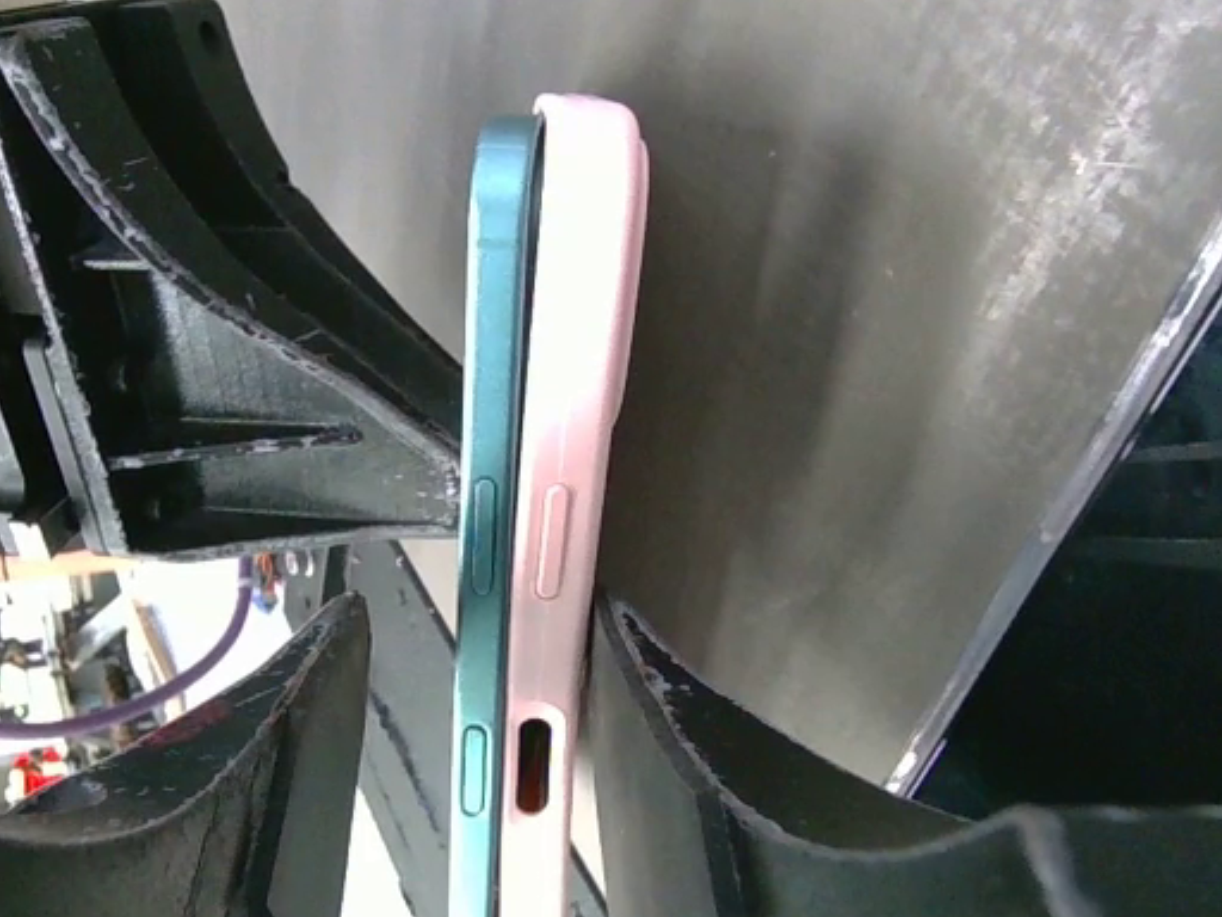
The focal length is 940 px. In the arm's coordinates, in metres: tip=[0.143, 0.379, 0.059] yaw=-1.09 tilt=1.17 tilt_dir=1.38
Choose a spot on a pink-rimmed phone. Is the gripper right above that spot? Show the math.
Pink-rimmed phone: pixel (588, 251)
Spot straight below the gripper: (700, 569)
Error right in the image ~ 0.020 m (measured in the arm's xy plane; from this camera angle, the point appears left of the landing spot)
Error up in the image ~ 0.056 m
Image right, in the arm's axes = (cos(yaw), sin(yaw)) = (cos(-1.09), sin(-1.09)) = (0.462, -0.887)
Image up, in the arm's axes = (-sin(yaw), cos(yaw)) = (0.887, 0.462)
Move = error right * image right + error up * image up = 0.020 * (0.462, -0.887) + 0.056 * (0.887, 0.462) = (0.059, 0.008) m
Target = tip + move = (0.143, 0.379) + (0.059, 0.008) = (0.202, 0.387) m
Distance to move = sqrt(0.059**2 + 0.008**2) = 0.060 m
Lined up (within 0.02 m)? 0.060 >= 0.02, so no
